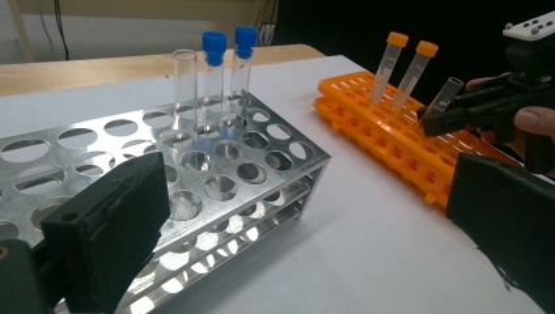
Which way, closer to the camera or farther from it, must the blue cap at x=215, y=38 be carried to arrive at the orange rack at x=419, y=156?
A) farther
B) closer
A) farther
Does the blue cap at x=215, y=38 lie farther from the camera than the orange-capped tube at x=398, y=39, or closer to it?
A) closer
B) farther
A) closer
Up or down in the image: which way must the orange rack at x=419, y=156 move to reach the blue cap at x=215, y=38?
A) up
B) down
A) up
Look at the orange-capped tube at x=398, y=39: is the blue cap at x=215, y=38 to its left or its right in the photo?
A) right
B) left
B) left
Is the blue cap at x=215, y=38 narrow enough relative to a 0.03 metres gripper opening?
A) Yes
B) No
A) Yes
